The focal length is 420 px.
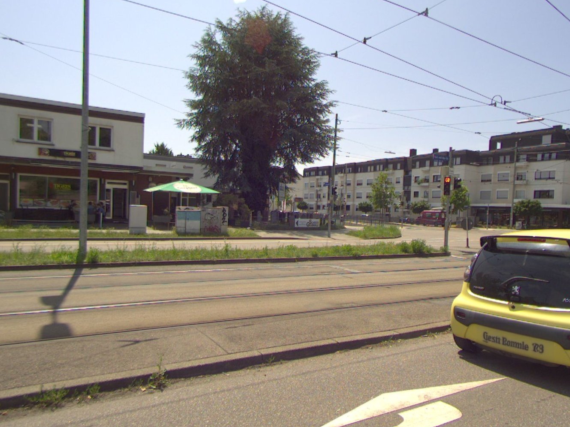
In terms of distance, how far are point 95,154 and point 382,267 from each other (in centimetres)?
2060

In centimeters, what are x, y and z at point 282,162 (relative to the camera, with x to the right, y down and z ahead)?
(-24, -419, 3648)

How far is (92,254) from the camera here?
990 centimetres

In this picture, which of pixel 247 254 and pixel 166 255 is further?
pixel 247 254

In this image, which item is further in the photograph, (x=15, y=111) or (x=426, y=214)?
(x=426, y=214)

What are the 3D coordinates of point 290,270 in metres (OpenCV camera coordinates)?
(0.13, 1.34, 10.34)

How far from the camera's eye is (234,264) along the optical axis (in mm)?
10950

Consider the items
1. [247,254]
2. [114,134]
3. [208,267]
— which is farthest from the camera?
[114,134]

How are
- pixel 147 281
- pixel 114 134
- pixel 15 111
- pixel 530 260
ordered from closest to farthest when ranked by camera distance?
pixel 530 260, pixel 147 281, pixel 15 111, pixel 114 134

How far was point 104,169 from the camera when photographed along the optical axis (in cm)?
2780

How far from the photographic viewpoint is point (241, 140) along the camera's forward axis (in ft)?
121

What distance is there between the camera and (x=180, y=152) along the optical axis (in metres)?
58.5

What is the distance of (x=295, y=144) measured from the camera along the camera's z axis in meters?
37.4

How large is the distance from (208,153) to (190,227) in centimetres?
1501

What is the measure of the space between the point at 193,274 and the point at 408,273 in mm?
5177

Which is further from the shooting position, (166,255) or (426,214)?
(426,214)

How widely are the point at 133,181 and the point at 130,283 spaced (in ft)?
73.6

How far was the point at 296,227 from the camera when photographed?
30.3 m

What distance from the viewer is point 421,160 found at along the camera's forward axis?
262ft

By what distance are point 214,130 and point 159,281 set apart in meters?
29.5

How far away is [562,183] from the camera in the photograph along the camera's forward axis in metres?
62.8

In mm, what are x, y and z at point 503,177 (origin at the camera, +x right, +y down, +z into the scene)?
(35678, -5702, 69241)

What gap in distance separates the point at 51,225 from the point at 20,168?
6159 millimetres
